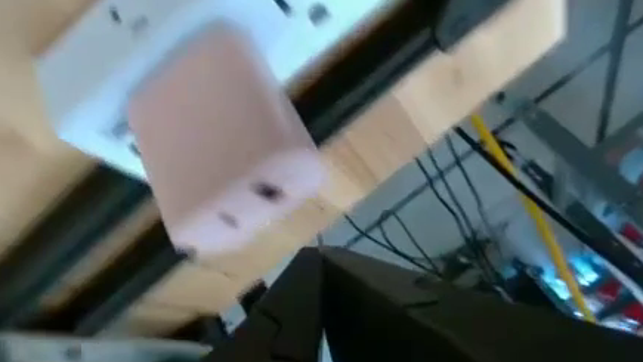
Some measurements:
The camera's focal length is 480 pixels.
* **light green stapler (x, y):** Light green stapler not found
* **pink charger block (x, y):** (226,136)
